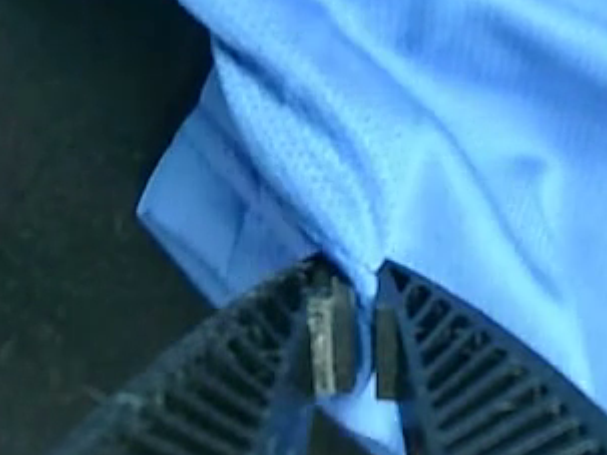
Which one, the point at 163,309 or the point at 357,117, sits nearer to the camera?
the point at 357,117

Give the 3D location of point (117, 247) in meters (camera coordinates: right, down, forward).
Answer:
(-0.033, 0.003, 0.169)

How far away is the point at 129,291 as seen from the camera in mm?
172

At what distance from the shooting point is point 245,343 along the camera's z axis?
0.367 ft

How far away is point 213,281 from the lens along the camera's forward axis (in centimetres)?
15.9

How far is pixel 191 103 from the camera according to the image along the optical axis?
160 millimetres

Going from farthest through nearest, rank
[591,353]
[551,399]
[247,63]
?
1. [591,353]
2. [247,63]
3. [551,399]

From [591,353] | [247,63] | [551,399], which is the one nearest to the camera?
[551,399]

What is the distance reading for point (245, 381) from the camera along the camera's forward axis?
0.10 metres

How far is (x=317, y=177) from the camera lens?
132 mm

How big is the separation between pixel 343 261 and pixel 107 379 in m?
0.07

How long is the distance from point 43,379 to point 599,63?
0.378 feet

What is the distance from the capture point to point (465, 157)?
5.70 inches

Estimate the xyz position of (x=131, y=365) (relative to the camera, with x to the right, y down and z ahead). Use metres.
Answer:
(-0.031, 0.025, 0.176)

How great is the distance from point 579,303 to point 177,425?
0.08 metres

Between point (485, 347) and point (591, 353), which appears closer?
point (485, 347)

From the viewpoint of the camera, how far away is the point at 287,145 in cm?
13.2

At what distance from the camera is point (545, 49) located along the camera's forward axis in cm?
13.9

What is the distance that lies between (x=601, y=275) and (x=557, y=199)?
0.02 m

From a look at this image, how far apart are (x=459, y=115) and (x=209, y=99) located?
0.04 metres

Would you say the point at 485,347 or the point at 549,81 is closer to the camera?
the point at 485,347

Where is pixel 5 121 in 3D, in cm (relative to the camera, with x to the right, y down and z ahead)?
(-5.1, -1.9, 16.2)

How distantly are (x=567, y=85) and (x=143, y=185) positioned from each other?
0.08 metres
